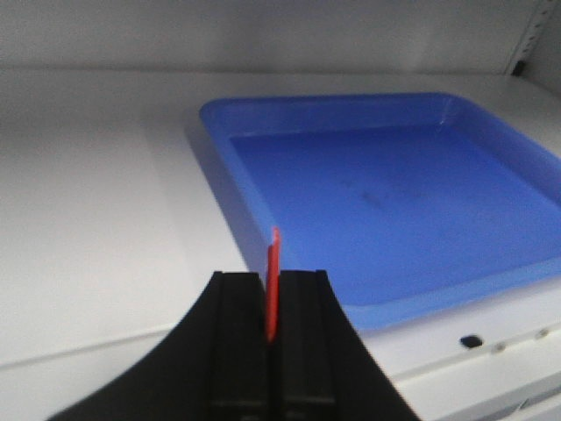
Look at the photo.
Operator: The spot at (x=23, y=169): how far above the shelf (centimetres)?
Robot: around 0.0cm
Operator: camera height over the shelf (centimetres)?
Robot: around 21.2cm
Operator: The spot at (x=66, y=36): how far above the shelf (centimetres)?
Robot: around 3.5cm
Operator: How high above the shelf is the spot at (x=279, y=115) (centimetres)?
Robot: around 2.2cm
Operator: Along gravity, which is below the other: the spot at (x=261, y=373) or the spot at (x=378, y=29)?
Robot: the spot at (x=378, y=29)
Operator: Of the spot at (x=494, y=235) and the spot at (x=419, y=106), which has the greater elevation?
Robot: the spot at (x=419, y=106)
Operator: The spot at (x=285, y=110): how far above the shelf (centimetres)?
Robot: around 2.6cm
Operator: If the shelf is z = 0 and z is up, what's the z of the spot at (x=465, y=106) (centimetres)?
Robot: around 3.0cm
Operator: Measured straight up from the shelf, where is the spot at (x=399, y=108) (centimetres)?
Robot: around 2.2cm
